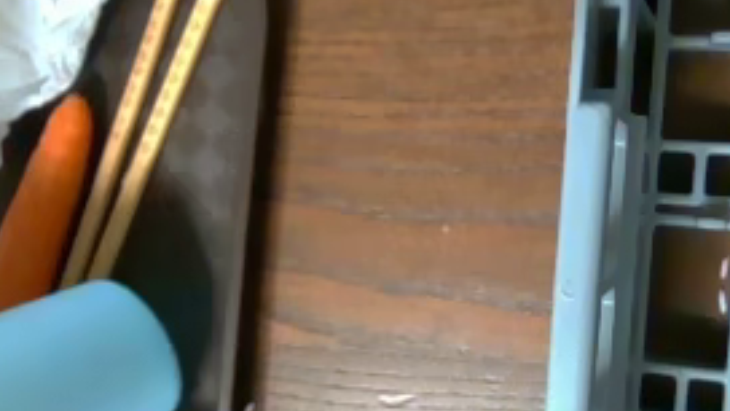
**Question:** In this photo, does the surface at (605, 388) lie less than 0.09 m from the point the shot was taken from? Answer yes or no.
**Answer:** no

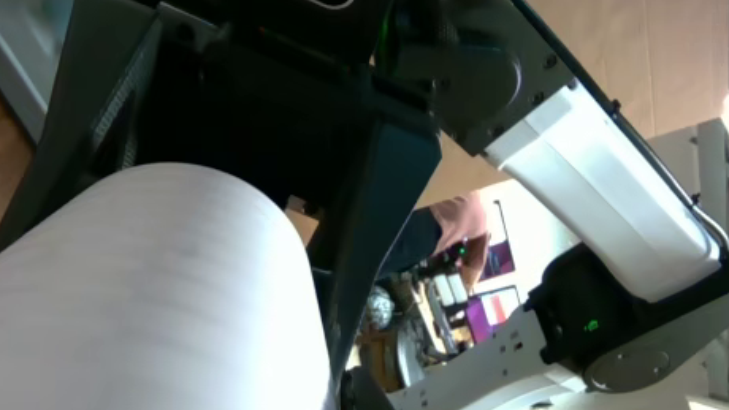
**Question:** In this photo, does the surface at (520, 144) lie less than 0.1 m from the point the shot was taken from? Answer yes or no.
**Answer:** no

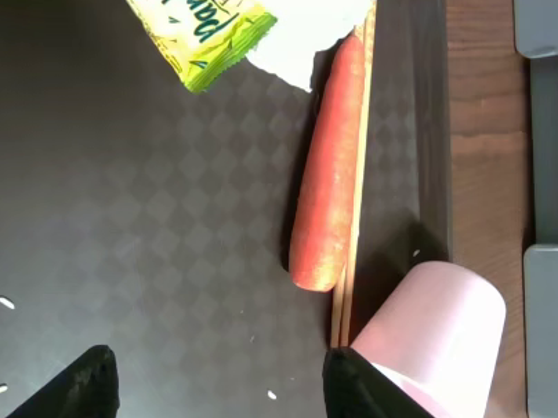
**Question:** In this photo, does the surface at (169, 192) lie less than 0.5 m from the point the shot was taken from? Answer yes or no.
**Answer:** yes

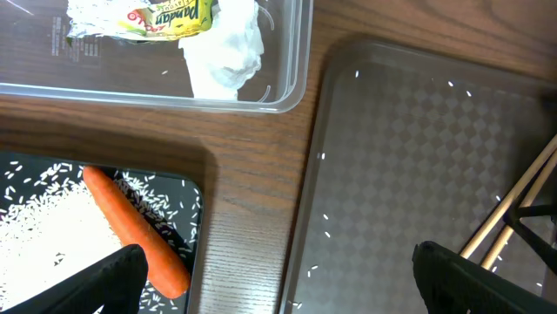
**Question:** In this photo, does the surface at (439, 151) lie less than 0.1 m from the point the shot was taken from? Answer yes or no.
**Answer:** no

